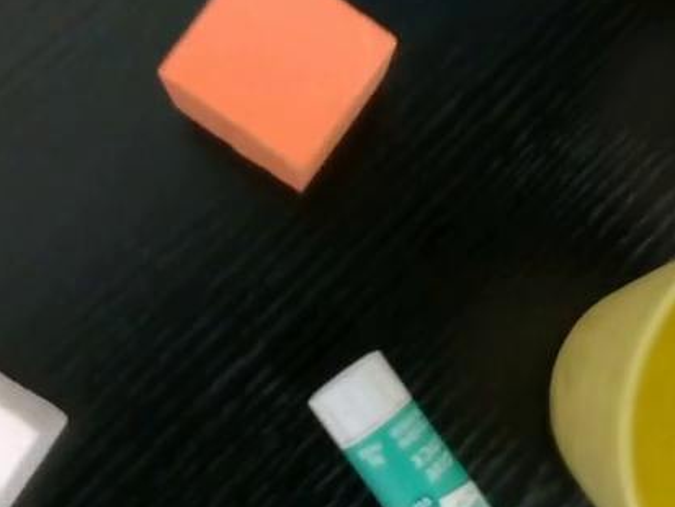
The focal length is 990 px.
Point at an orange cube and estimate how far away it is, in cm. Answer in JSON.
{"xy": [280, 62], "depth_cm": 22.8}
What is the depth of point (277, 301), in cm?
25.8
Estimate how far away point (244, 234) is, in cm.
26.0
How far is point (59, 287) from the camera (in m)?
0.251
